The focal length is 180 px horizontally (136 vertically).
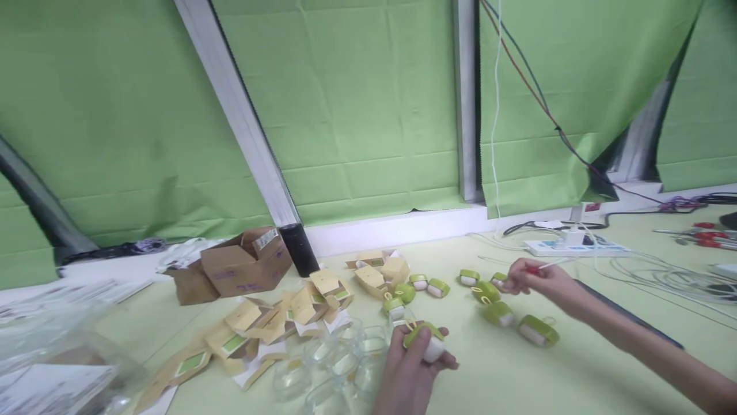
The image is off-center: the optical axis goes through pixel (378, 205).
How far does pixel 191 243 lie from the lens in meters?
0.586

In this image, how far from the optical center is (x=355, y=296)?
0.481 metres

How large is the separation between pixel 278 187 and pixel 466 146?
2.397ft

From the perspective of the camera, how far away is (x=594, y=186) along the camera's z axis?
0.713m

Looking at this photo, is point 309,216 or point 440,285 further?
point 309,216

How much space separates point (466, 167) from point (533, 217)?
0.421 m

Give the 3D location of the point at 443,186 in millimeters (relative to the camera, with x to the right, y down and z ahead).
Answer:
(278, -110, 787)

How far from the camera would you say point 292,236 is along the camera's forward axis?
0.548 metres

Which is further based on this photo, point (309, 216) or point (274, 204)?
point (309, 216)

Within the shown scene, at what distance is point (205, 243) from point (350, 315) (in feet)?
1.744

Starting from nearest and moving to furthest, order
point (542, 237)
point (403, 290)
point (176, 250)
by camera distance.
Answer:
point (403, 290) < point (176, 250) < point (542, 237)

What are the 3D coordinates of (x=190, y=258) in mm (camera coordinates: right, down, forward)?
(-551, 205, 539)

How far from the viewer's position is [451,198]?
2.549 ft

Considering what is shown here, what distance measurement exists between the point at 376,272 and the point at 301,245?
251mm

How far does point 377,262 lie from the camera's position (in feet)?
1.930

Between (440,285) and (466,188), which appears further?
(466,188)

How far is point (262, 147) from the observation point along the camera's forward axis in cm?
61.5

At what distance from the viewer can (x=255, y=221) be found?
2.489ft

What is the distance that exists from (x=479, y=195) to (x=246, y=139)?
2.932 ft

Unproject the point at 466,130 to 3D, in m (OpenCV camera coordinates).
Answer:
(0.322, -0.362, 0.674)

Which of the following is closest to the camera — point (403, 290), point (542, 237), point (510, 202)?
point (403, 290)

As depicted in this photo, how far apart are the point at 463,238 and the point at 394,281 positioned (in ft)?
1.271

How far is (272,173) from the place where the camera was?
0.652 meters
